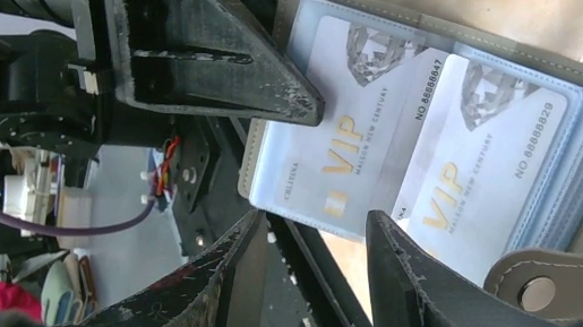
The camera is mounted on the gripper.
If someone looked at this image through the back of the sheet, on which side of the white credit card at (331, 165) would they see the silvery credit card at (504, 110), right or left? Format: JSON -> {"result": "left"}
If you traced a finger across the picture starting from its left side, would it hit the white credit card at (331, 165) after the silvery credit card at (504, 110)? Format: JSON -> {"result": "no"}
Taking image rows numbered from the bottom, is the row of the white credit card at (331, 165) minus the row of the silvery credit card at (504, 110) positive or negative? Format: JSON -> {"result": "negative"}
